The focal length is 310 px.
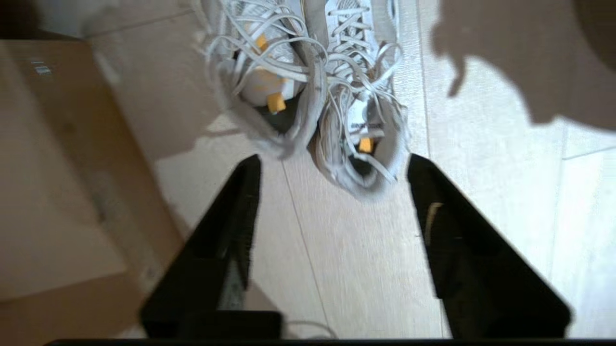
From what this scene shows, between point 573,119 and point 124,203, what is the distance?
694 mm

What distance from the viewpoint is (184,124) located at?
42.9cm

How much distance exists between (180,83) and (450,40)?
0.382 metres

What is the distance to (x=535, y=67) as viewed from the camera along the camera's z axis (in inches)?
18.68

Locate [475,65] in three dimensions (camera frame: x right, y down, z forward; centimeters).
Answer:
(24.8, -16.3, 46.2)

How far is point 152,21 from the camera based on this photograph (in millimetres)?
378

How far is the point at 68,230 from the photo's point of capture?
452 mm

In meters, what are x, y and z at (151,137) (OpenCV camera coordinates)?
(-0.220, -0.051, 0.429)

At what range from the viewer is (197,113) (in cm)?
42.5

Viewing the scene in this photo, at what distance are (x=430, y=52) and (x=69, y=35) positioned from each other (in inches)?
18.60

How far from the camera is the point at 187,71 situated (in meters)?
0.405

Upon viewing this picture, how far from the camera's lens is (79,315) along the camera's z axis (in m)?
0.417

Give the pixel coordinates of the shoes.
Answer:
(313, 91)

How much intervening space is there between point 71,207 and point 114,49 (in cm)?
23.4

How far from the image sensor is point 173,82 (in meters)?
0.407
